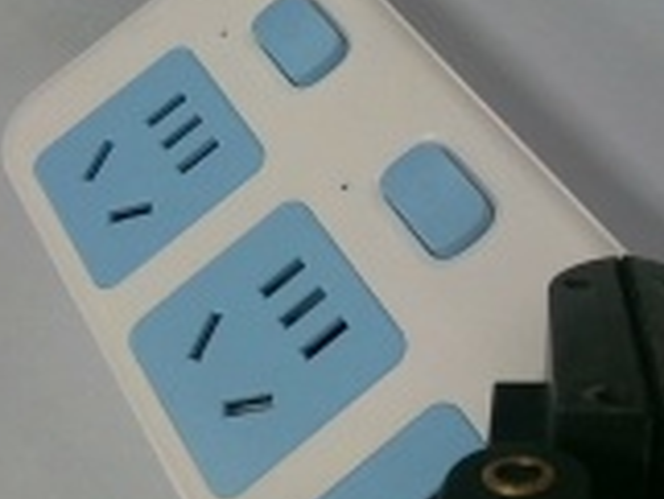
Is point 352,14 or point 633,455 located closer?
point 633,455

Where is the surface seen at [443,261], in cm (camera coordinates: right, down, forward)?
(1.6, 0.2, 12.8)

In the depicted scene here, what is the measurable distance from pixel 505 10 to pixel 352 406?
92 mm

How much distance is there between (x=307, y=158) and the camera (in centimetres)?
14.5

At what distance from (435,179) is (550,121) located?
0.04 meters

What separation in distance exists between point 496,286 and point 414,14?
0.272ft

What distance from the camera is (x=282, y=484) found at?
12.5 cm

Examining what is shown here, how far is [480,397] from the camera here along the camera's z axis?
11.7cm

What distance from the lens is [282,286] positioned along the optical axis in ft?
0.45

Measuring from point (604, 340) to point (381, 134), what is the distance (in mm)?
67

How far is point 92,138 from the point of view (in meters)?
0.17

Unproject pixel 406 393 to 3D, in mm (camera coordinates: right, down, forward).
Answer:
(10, 20, 122)

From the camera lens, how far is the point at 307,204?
0.14 metres

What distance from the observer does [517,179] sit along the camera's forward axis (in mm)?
128

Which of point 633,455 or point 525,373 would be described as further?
point 525,373

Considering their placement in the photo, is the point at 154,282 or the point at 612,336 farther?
the point at 154,282

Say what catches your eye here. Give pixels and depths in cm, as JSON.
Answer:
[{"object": "power strip", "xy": [253, 282], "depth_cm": 14.0}]

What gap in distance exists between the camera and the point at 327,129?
0.478 feet
